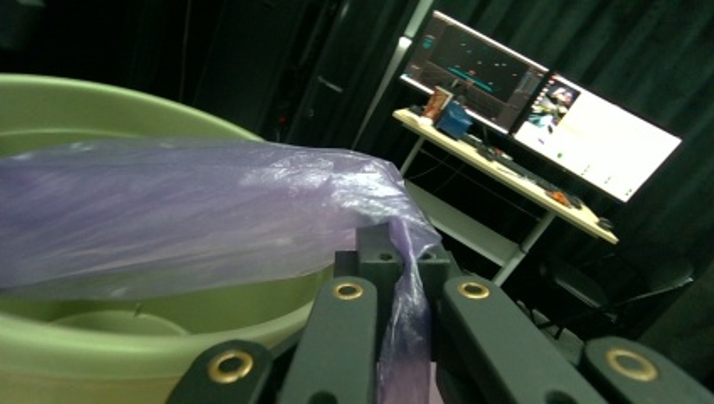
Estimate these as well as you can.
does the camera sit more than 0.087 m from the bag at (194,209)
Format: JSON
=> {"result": true}
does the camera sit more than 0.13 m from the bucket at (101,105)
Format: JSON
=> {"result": true}
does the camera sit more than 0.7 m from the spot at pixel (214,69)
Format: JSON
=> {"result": true}
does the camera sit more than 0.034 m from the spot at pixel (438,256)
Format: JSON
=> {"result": true}
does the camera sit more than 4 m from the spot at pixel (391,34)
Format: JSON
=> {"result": false}
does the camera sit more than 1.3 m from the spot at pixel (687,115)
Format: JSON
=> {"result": true}
